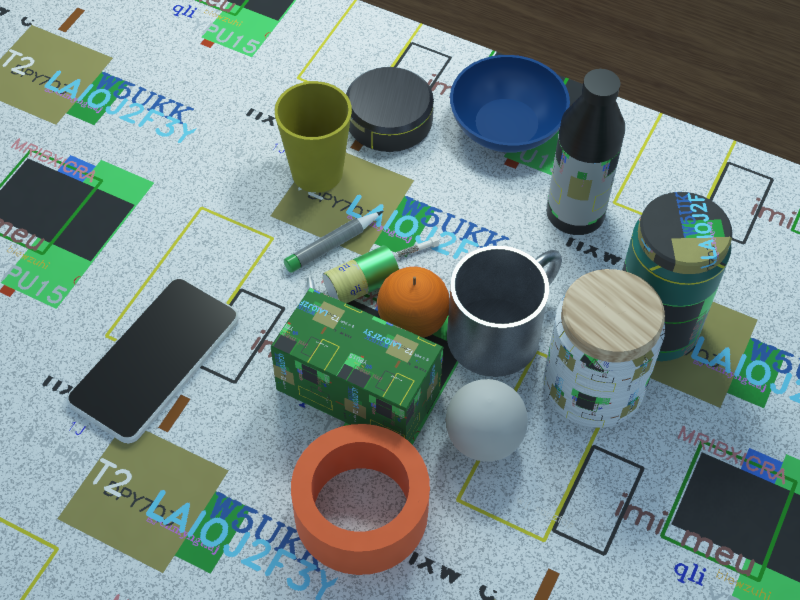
Who's farther from the camera here, the cup at (314,119) or the jar at (681,262)?
Answer: the cup
Which has the larger depth value, point (726,206) or the ball at (486,420)?
Answer: point (726,206)
How far would I have to move to get from the ball at (486,420) to the cup at (314,119) in a straight line?
Answer: ~36 cm
Looking at this photo, what's the depth of point (161,379)?
Answer: ~111 cm
Point (726,206) and the jar at (681,262): distance?
Answer: ~24 cm
Estimate how far point (648,311) lies from point (389,569) in the physical scene.
Answer: ~29 cm
What distance separates point (358,365) from the camera?
Answer: ~104 cm
